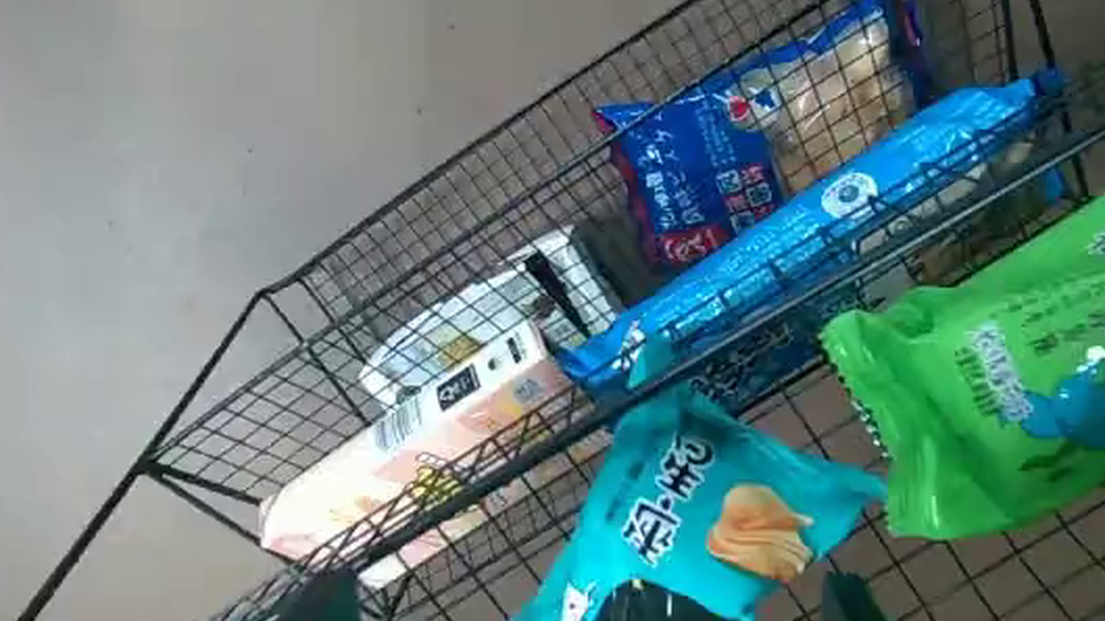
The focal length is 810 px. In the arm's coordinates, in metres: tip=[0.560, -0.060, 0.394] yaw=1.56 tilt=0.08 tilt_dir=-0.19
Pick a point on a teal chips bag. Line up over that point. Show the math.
Teal chips bag: at (639, 599)
Where the gripper would land: (596, 582)
Error right in the picture ≈ 0.008 m
Error up in the picture ≈ -0.002 m
Picture right, in the arm's axes = (cos(yaw), sin(yaw)) = (cos(1.56), sin(1.56)) = (0.011, 1.000)
Picture up, in the arm's axes = (-sin(yaw), cos(yaw)) = (-1.000, 0.011)
Move = error right · picture right + error up · picture up = 0.008 · (0.011, 1.000) + (-0.002) · (-1.000, 0.011) = (0.002, 0.008) m
Goal = tip + move = (0.560, -0.060) + (0.002, 0.008) = (0.562, -0.052) m
Distance to move = √(0.002² + 0.008²) = 0.008 m
Lined up before the move (within 0.02 m)? 0.008 < 0.02, so yes
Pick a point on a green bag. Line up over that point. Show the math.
Green bag: at (1095, 340)
Where the gripper would land: (596, 582)
Error right in the picture ≈ 0.089 m
Error up in the picture ≈ 0.048 m
Picture right, in the arm's axes = (cos(yaw), sin(yaw)) = (cos(1.56), sin(1.56)) = (0.011, 1.000)
Picture up, in the arm's axes = (-sin(yaw), cos(yaw)) = (-1.000, 0.011)
Move = error right · picture right + error up · picture up = 0.089 · (0.011, 1.000) + 0.048 · (-1.000, 0.011) = (-0.047, 0.090) m
Goal = tip + move = (0.560, -0.060) + (-0.047, 0.090) = (0.513, 0.030) m
Distance to move = √((-0.047)² + 0.090²) = 0.102 m
Lined up before the move (within 0.02 m)? 0.102 ≥ 0.02, so no
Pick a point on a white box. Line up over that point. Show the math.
White box: at (459, 371)
Where the gripper would land: (596, 582)
Error right in the picture ≈ -0.074 m
Error up in the picture ≈ -0.015 m, after correcting for the viewing angle (in raw pixels, the point is above the landing spot)
Picture right, in the arm's axes = (cos(yaw), sin(yaw)) = (cos(1.56), sin(1.56)) = (0.011, 1.000)
Picture up, in the arm's axes = (-sin(yaw), cos(yaw)) = (-1.000, 0.011)
Move = error right · picture right + error up · picture up = -0.074 · (0.011, 1.000) + (-0.015) · (-1.000, 0.011) = (0.014, -0.074) m
Goal = tip + move = (0.560, -0.060) + (0.014, -0.074) = (0.574, -0.134) m
Distance to move = √(0.014² + (-0.074)²) = 0.075 m
Lined up before the move (within 0.02 m)? 0.075 ≥ 0.02, so no
